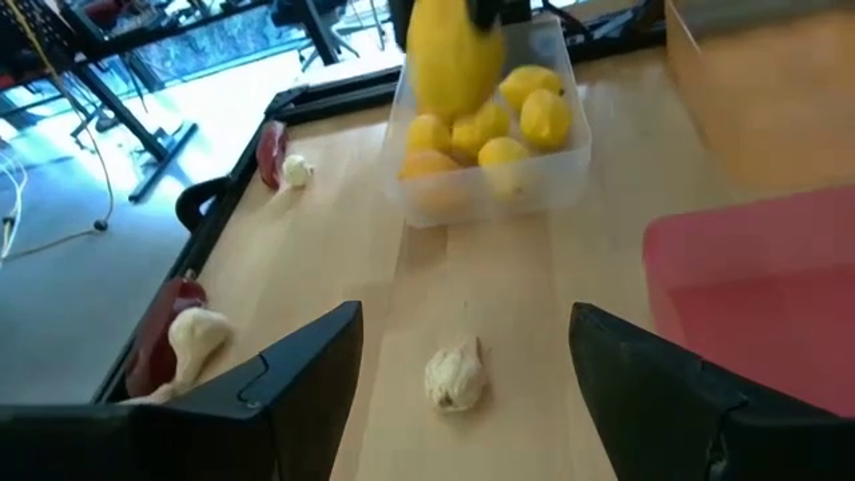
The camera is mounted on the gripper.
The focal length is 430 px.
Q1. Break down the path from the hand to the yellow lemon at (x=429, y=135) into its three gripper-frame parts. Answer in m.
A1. It needs 0.013 meters to the left, 0.009 meters up and 0.363 meters forward.

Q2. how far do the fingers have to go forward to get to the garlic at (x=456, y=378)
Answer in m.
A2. About 0.131 meters.

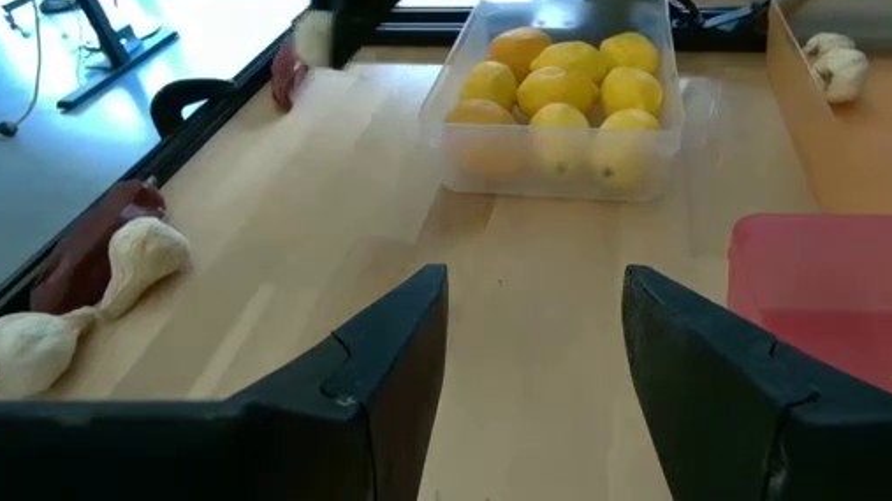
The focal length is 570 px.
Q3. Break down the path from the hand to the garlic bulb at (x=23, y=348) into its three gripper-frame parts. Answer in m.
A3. It needs 0.268 meters to the left, 0.134 meters down and 0.166 meters forward.

